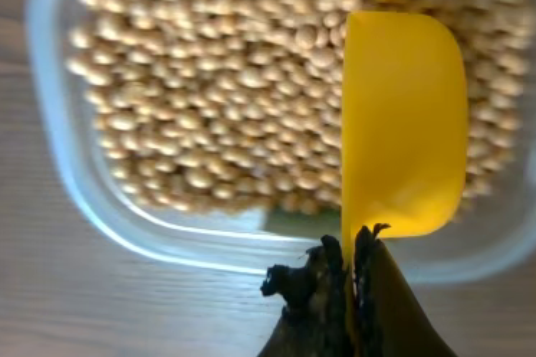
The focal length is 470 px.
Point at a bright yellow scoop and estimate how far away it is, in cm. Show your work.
Location: (404, 84)
Edge pixels: (405, 13), (405, 235)
Size in the image = 235 - 13 = 222 px
Real size ≈ 5.6 cm
Distance from the camera = focal length · real size / size in the image = 470 · 5.6 / 222 = 11.9 cm
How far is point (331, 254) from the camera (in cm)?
9.0
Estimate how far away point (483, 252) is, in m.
0.15
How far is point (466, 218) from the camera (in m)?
0.16
